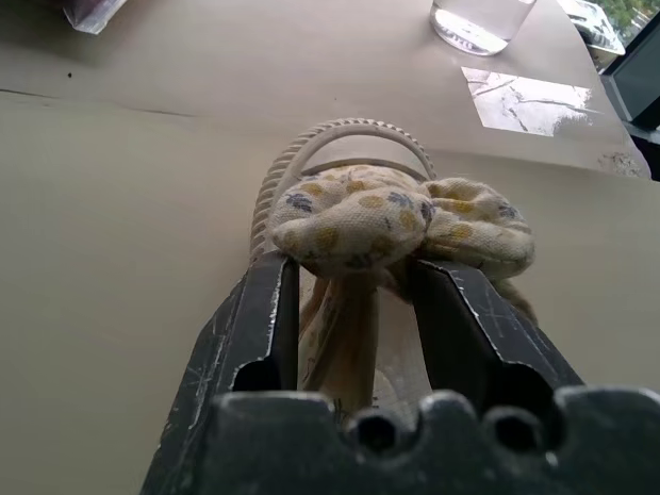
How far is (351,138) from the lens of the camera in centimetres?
15.6

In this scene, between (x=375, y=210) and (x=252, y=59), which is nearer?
(x=375, y=210)

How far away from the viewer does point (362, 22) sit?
0.29 metres

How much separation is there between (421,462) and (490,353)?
2.0 cm

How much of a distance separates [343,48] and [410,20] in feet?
0.28

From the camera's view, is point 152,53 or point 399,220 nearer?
point 399,220

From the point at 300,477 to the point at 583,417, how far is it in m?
0.04

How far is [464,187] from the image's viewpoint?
109 millimetres

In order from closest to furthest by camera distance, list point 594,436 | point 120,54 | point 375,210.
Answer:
1. point 594,436
2. point 375,210
3. point 120,54

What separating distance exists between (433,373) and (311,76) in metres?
0.19

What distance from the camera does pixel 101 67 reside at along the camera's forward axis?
0.19m

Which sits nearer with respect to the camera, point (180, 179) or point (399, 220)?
point (399, 220)

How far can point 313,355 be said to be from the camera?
110mm

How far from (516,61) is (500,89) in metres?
0.05

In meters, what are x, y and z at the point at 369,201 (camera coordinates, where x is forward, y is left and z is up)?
(0.088, -0.008, 0.010)

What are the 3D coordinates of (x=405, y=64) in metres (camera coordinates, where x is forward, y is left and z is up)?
(0.276, -0.050, 0.121)

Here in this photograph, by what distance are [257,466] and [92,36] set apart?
22.7 centimetres

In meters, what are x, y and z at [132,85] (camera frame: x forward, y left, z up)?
(0.192, 0.091, 0.075)

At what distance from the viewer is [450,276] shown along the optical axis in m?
0.08

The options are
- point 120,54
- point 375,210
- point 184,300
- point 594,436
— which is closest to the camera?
point 594,436

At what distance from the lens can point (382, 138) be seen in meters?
0.16

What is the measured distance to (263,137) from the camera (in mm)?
196

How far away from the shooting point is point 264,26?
0.25m
